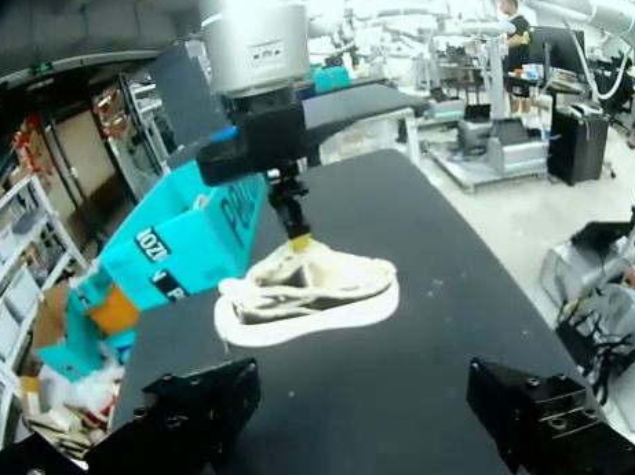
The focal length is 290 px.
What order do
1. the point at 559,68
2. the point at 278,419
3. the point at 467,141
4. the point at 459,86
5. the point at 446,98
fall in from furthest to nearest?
the point at 459,86, the point at 446,98, the point at 467,141, the point at 559,68, the point at 278,419

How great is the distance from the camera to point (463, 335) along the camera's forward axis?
0.976ft

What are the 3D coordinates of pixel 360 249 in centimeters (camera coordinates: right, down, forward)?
(7.1, 2.1, 48.4)

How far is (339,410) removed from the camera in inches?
10.86

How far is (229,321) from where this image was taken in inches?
14.90

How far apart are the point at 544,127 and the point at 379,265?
7.716ft

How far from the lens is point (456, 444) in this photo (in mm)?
203

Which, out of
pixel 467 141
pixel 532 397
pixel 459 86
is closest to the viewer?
pixel 532 397

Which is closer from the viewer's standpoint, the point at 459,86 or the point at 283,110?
the point at 283,110

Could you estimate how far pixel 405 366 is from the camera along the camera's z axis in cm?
29.3

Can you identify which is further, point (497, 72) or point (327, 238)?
point (497, 72)

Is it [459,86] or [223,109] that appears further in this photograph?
[459,86]

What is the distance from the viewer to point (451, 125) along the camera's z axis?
2958mm

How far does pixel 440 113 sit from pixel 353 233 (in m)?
3.030

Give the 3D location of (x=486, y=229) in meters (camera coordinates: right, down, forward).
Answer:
(0.957, -0.063, 1.461)

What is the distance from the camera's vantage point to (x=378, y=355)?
0.317 meters

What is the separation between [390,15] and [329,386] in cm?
152.4

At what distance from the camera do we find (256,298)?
0.353m

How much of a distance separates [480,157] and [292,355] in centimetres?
222.4

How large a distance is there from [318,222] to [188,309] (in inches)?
12.25

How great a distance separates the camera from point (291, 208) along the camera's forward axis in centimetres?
30.9

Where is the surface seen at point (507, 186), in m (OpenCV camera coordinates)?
(1.323, -0.394, 1.726)

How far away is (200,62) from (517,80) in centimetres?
226.0
